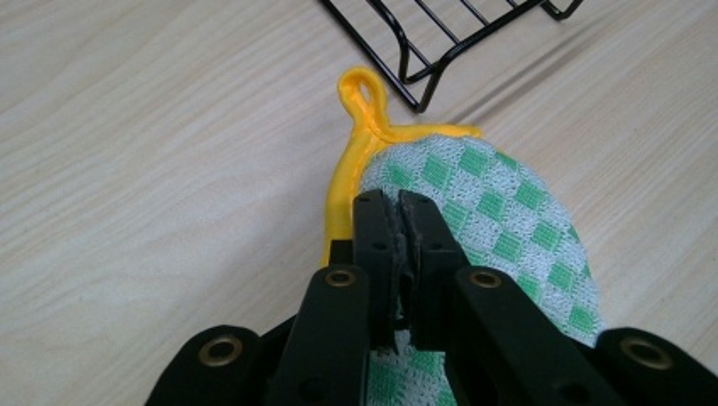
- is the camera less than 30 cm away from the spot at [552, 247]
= yes
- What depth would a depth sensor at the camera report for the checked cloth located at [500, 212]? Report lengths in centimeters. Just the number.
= 13.5
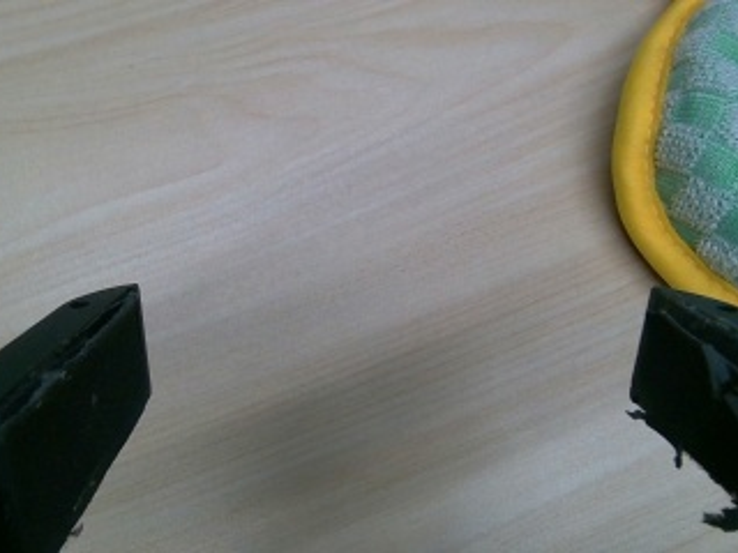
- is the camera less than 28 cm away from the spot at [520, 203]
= yes
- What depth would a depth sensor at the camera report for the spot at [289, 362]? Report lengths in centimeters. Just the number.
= 14.0
